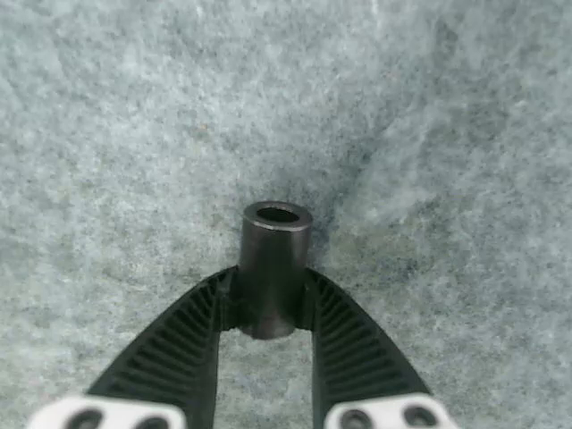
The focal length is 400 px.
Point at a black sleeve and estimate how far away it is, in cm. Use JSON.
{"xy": [275, 254], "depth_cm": 10.0}
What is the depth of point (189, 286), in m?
0.127
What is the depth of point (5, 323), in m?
0.127
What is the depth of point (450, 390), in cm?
13.6
